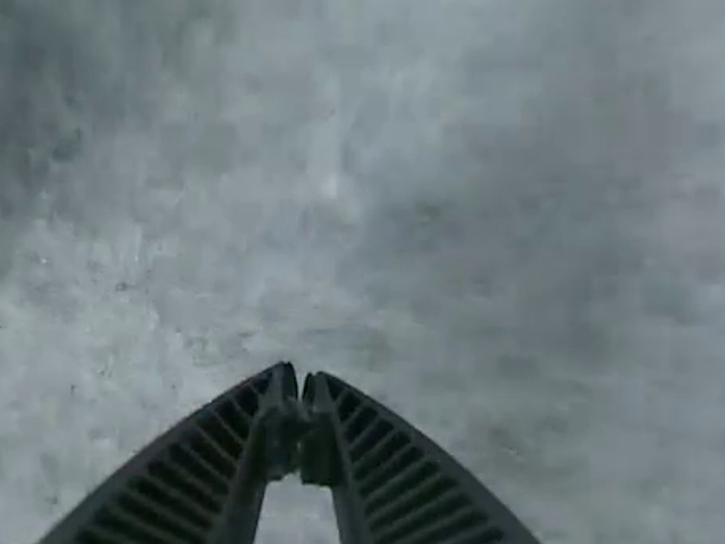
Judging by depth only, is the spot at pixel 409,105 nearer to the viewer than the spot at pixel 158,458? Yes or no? No.
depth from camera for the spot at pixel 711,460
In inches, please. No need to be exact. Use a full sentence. The camera depth at the spot at pixel 711,460 is 9 in.
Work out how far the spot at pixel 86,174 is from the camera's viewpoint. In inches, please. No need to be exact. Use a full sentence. From where the picture was taken, the spot at pixel 86,174 is about 8 in away.
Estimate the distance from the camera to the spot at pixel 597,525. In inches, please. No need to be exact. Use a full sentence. The estimated depth of the spot at pixel 597,525 from the camera is 9 in.
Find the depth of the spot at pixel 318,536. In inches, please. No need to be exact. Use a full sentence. From the lens, the spot at pixel 318,536 is about 8 in away.
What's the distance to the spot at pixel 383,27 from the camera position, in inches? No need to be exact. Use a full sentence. The distance from the camera to the spot at pixel 383,27 is 8 in.
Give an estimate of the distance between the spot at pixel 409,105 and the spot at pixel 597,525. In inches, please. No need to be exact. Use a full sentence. Measured in 3D, the distance from the spot at pixel 409,105 to the spot at pixel 597,525 is 6 in.
